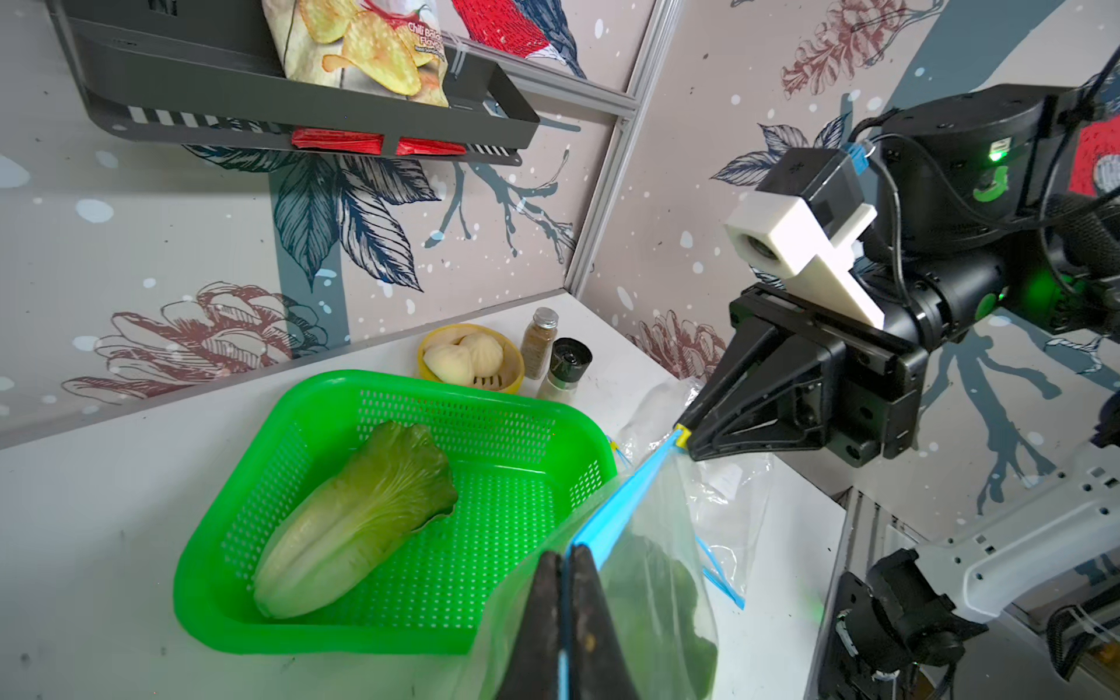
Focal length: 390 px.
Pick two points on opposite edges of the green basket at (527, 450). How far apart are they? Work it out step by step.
True size ~ 27.1 cm
Opposite edges: (394, 375), (394, 653)
Apparent size = 653 - 375 = 278 px
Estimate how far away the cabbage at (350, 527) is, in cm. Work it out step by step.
True size ~ 8.6 cm
Opposite edges: (319, 486), (378, 564)
Apparent size = sqrt((378 - 319)**2 + (564 - 486)**2) = 98 px
Distance = focal length * true size / apparent size = 390 * 8.6 / 98 = 34.2 cm
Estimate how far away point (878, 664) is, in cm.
45.4
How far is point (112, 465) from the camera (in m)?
0.405
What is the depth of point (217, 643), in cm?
25.8
